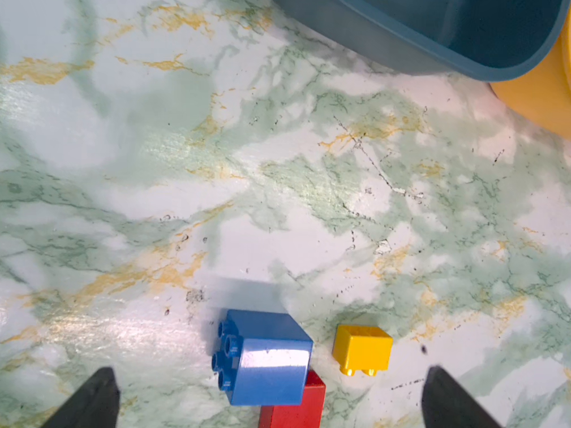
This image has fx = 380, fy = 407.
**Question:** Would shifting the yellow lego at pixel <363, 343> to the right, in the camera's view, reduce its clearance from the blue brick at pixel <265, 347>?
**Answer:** no

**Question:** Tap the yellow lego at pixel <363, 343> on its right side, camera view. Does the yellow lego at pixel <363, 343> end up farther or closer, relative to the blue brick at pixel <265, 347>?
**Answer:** closer

